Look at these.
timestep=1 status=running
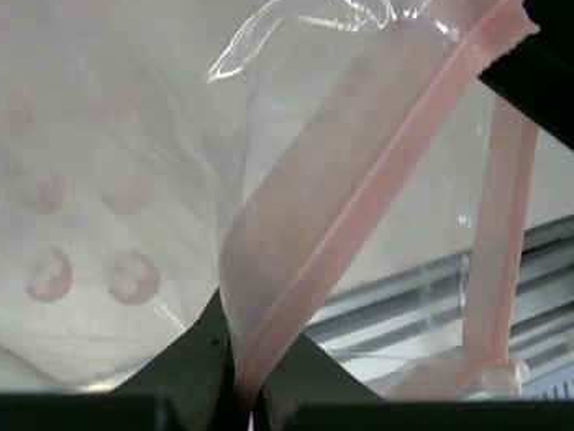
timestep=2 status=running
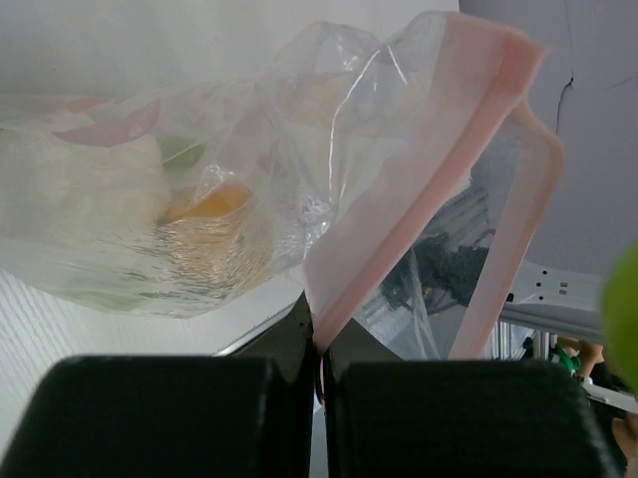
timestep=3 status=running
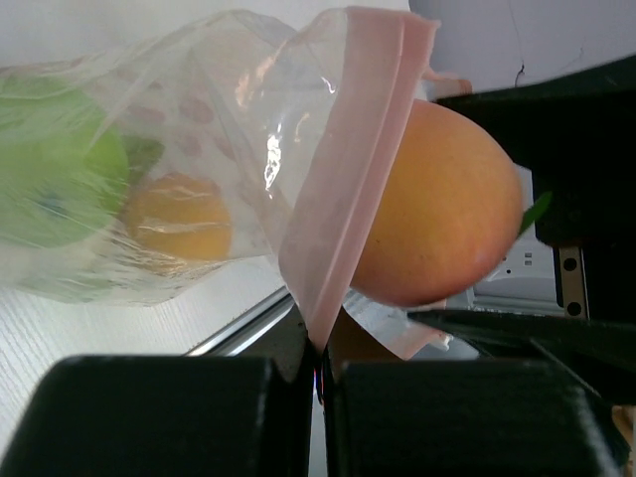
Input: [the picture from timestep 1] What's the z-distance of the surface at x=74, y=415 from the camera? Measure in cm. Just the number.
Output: 3.3
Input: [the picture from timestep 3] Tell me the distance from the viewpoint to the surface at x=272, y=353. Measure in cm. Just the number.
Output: 8.1
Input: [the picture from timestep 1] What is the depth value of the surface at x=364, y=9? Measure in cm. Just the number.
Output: 40.5
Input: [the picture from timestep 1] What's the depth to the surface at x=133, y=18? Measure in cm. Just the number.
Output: 34.5
